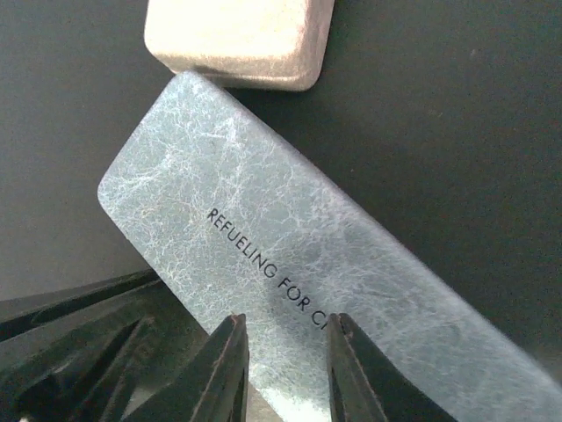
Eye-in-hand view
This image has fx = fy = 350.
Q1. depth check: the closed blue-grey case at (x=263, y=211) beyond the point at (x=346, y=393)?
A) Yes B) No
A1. A) Yes

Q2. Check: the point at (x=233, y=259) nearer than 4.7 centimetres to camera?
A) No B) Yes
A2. A) No

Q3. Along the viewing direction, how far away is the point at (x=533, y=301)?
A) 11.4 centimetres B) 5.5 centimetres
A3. A) 11.4 centimetres

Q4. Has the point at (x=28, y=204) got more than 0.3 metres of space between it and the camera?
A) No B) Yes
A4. A) No

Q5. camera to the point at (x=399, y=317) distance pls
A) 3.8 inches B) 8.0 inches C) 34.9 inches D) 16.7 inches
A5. A) 3.8 inches

